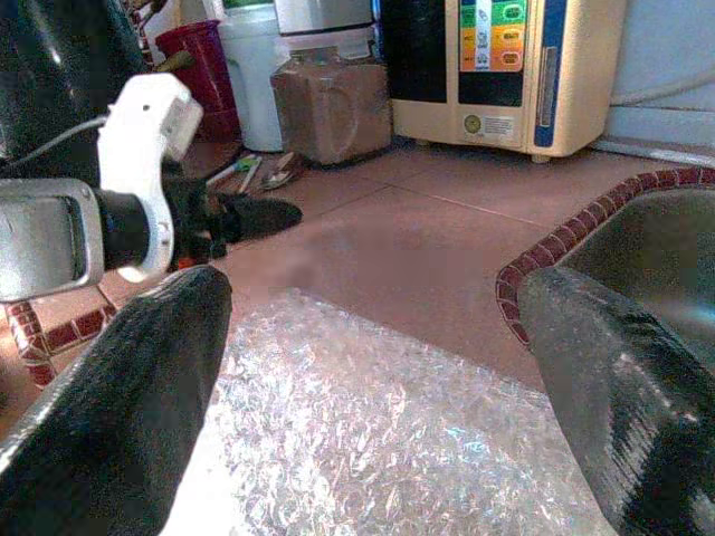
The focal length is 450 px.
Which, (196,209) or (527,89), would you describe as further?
(527,89)

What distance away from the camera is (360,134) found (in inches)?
20.53

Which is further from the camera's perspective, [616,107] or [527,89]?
[616,107]

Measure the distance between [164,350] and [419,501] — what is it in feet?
0.385

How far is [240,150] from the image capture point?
64.2 cm

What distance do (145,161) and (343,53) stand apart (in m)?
0.296

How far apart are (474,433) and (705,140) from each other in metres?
0.490

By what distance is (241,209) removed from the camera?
0.301m

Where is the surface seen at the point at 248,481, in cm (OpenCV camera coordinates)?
(-4.1, 8.4, 17.1)

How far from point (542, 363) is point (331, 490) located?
0.337 ft

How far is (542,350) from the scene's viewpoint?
0.092 m

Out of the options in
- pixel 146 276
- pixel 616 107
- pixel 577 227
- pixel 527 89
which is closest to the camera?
pixel 146 276

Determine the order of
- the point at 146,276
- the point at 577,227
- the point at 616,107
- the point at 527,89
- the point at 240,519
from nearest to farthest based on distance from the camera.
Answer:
1. the point at 240,519
2. the point at 146,276
3. the point at 577,227
4. the point at 527,89
5. the point at 616,107

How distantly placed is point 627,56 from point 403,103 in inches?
9.86

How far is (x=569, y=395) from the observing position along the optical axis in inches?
3.17

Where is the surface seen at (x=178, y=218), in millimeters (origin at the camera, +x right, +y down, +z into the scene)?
(-104, -26, 264)

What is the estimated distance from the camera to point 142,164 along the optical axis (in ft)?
0.861

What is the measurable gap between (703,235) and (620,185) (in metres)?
0.091

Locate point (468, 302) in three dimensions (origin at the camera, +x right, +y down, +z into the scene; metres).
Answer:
(0.072, 0.025, 0.283)

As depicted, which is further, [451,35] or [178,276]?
[451,35]

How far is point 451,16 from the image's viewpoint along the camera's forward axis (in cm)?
44.7

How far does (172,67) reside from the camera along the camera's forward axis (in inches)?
21.11

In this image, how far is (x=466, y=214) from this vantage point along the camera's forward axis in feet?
1.289
